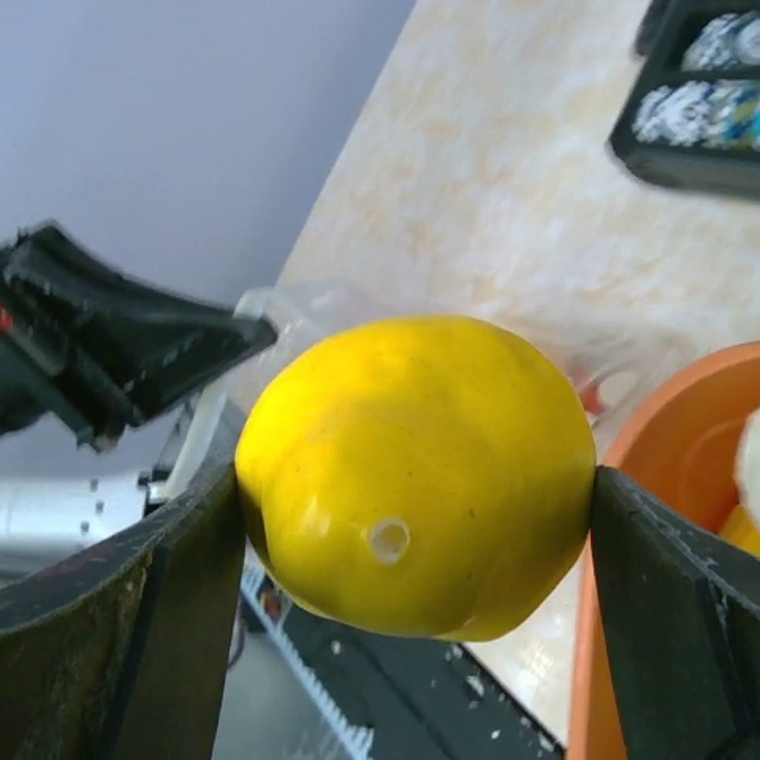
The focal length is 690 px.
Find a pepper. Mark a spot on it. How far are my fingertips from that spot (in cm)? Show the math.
Where the fingertips would meet: at (423, 479), depth: about 14.9 cm
Pepper: at (420, 471), depth: about 11.3 cm
Ahead = object depth - fingertip depth = 11.3 - 14.9 = -3.6 cm
Right of the fingertips: about 0.0 cm
Down from the fingertips: about -0.6 cm
Distance = sqrt(ahead^2 + right^2 + down^2) = sqrt((-3.6)^2 + 0.0^2 + (-0.6)^2) = 3.6 cm
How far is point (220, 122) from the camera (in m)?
0.78
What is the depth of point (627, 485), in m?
0.13
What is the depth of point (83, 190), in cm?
72.7
